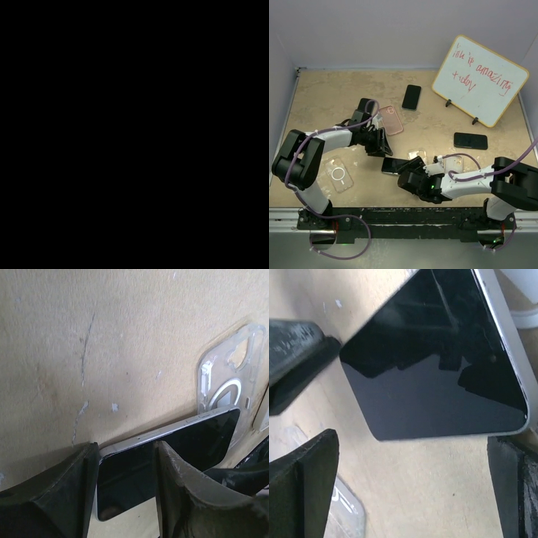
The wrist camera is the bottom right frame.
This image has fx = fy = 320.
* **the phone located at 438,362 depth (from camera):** 135 millimeters
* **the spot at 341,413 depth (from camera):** 274 millimeters
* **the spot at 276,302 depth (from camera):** 292 millimeters
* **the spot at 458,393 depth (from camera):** 134 millimeters
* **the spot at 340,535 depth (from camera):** 430 millimeters
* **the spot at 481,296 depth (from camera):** 103 millimeters
